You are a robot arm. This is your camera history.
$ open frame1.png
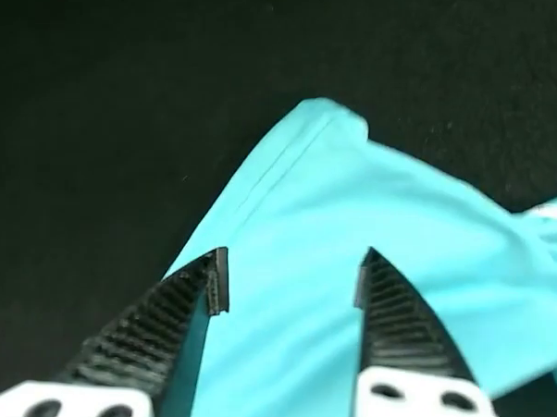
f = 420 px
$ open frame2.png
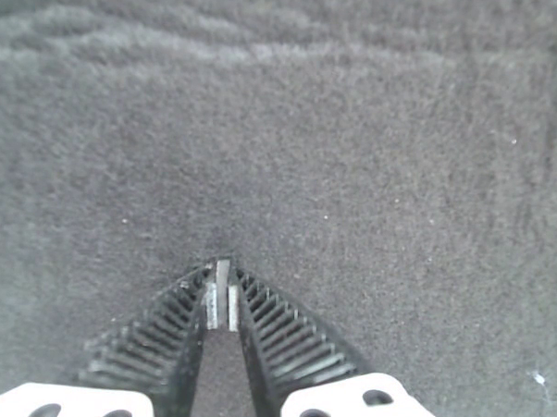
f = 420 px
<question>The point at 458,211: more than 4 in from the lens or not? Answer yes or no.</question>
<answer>Yes.</answer>
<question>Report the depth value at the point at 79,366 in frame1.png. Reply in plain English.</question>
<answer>The distance between the lens and the point at 79,366 in frame1.png is 3.3 in.</answer>
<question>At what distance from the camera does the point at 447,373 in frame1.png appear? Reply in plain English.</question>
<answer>The point at 447,373 in frame1.png lies at roughly 3.4 in from the camera.</answer>
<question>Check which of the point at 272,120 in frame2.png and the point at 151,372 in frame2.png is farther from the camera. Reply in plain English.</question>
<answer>Looking at the point at 272,120 in frame2.png and the point at 151,372 in frame2.png, the one further back is the point at 272,120 in frame2.png.</answer>
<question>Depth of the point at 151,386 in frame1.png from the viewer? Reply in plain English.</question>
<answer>The camera sees the point at 151,386 in frame1.png at a depth of 3.2 in.</answer>
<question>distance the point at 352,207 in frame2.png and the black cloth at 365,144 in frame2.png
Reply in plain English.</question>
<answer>distance from the point at 352,207 in frame2.png to the black cloth at 365,144 in frame2.png is roughly 0.9 in</answer>
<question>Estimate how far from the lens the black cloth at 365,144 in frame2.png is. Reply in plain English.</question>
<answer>By my estimate, the black cloth at 365,144 in frame2.png is 5.6 in from the camera.</answer>
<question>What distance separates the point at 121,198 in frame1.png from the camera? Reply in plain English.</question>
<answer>By my estimate, the point at 121,198 in frame1.png is 7.3 in from the camera.</answer>
